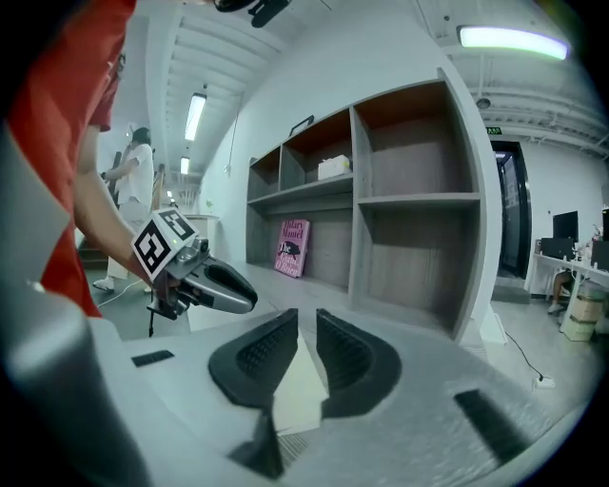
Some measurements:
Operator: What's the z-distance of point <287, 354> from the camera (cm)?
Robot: Roughly 7.9 centimetres
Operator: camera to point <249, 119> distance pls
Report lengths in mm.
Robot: Roughly 1142 millimetres
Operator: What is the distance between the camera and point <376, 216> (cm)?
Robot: Roughly 40.1 centimetres
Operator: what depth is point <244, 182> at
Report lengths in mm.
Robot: Roughly 1152 millimetres
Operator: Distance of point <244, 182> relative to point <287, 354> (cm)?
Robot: Roughly 133.3 centimetres
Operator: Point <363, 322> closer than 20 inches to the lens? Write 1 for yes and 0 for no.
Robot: 1
